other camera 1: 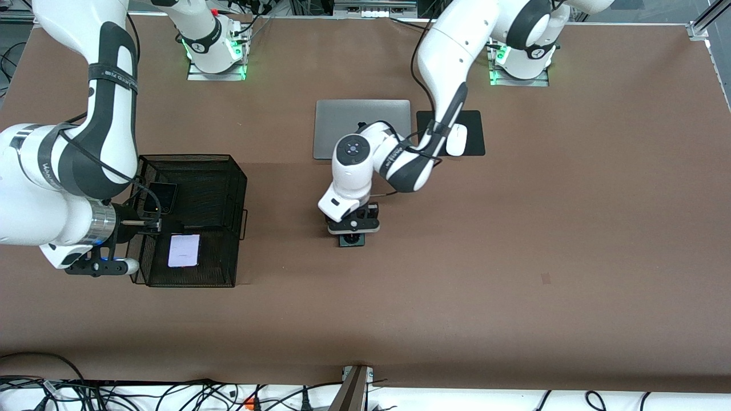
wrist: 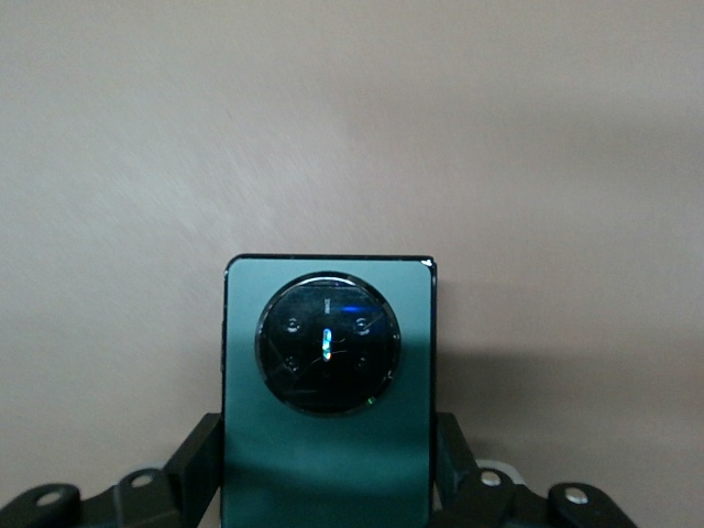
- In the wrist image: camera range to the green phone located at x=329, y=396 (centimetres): 13.2
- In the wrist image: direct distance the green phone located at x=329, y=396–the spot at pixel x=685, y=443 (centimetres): 16.1
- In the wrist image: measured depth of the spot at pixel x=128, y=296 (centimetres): 17.1
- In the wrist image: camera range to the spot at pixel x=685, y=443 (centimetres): 18.1
